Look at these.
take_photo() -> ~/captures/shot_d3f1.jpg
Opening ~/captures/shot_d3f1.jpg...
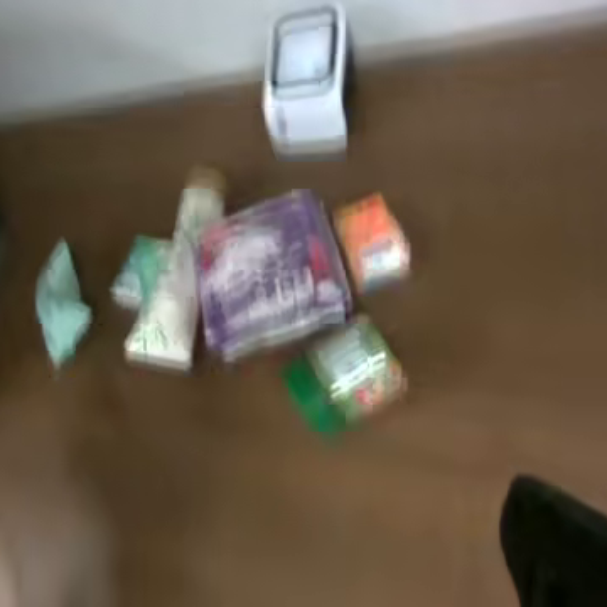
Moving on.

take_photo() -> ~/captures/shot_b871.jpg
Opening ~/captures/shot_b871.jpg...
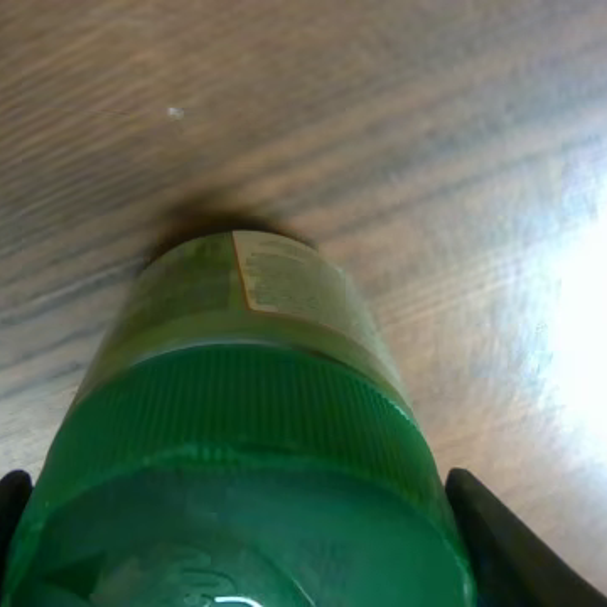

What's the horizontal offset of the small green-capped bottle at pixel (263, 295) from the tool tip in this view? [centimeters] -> Around 0.5 centimeters right.
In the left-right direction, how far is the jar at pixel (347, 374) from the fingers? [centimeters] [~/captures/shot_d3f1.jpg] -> Best guess: 8.6 centimeters right.
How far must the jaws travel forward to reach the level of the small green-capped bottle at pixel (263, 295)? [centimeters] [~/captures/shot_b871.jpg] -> 1.5 centimeters.
